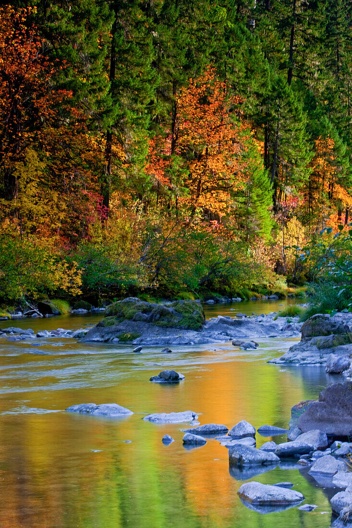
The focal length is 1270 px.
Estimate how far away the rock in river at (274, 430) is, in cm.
1435.2
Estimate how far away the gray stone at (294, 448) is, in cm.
1251.6
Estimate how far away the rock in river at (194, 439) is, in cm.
1372.7
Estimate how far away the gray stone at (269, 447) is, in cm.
1273.4
